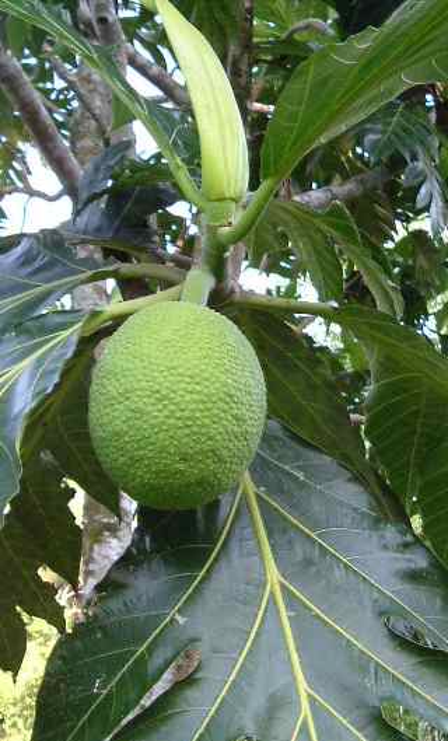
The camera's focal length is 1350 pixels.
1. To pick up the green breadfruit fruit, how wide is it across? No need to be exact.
approximately 135 mm
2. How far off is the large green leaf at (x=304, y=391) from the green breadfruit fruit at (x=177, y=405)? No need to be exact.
approximately 311 mm
